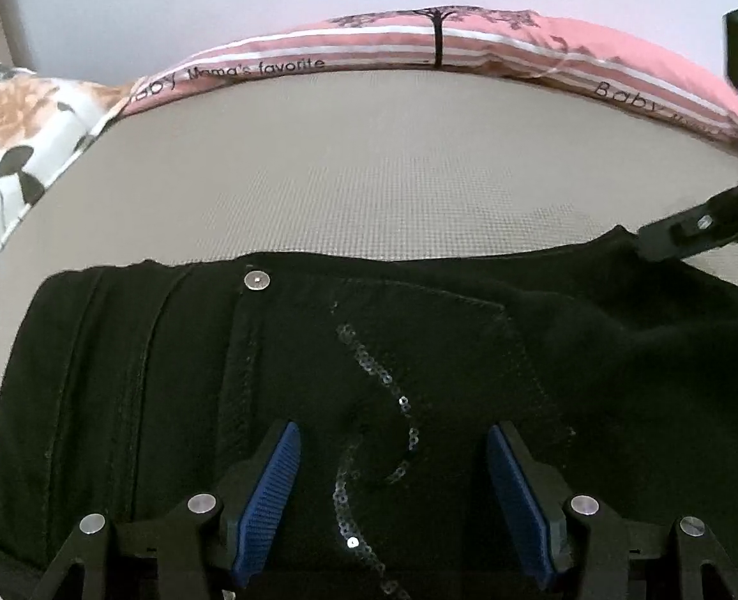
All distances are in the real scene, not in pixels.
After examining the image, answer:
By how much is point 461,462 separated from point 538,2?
24.33 inches

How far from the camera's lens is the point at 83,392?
0.125 m

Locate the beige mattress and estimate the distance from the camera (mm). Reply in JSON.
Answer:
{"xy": [391, 174], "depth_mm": 255}

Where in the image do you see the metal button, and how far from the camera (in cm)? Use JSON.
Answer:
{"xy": [256, 279], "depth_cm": 15.0}

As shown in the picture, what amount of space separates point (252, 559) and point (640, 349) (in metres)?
0.157

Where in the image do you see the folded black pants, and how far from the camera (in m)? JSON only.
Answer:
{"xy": [391, 404], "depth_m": 0.129}

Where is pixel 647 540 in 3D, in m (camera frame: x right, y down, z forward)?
(0.059, 0.050, 0.056)

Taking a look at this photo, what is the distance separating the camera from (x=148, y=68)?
54.6 cm

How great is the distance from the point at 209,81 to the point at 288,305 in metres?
0.385

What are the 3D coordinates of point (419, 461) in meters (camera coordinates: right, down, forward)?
(0.016, 0.052, 0.118)

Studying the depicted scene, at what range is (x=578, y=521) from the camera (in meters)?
0.063

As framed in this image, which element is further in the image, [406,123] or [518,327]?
[406,123]

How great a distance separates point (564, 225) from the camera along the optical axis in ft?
0.729

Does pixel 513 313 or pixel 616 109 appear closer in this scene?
pixel 513 313

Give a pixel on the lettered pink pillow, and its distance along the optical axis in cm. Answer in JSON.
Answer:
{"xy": [454, 46], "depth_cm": 34.5}

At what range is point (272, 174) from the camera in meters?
0.263

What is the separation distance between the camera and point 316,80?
37.1 centimetres

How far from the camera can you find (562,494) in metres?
0.074

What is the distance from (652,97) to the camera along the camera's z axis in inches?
12.89

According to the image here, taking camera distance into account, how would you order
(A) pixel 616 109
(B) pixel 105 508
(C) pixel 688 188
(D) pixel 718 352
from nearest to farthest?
(B) pixel 105 508, (D) pixel 718 352, (C) pixel 688 188, (A) pixel 616 109

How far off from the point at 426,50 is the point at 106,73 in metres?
0.630
